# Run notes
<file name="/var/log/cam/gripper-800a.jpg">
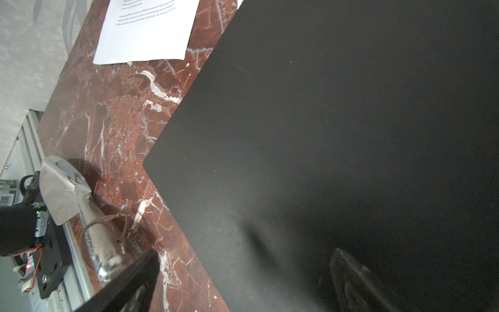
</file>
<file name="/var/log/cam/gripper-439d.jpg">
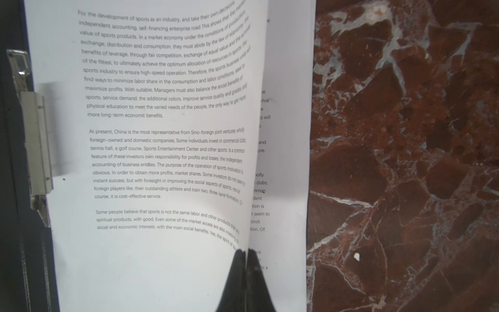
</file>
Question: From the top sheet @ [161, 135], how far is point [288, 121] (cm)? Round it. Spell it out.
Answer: Ten centimetres

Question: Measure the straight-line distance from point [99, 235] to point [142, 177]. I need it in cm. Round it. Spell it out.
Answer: Six centimetres

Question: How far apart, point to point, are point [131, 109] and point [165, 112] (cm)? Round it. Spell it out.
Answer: Three centimetres

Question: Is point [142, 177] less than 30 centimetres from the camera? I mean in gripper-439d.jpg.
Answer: Yes

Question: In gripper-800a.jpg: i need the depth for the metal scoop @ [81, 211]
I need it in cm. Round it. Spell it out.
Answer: Twenty-one centimetres

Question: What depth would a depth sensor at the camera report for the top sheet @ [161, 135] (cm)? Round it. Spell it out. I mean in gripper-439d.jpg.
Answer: Fifteen centimetres

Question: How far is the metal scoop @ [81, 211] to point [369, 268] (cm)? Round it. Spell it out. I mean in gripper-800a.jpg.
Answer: Twenty-nine centimetres

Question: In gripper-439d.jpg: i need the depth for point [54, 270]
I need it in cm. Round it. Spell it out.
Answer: Sixteen centimetres

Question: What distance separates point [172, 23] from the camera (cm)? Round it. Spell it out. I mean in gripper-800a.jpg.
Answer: Twenty-two centimetres

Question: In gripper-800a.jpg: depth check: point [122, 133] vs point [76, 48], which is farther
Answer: Point [76, 48]

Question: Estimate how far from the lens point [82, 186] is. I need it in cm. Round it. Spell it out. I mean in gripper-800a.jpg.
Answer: Twenty-three centimetres

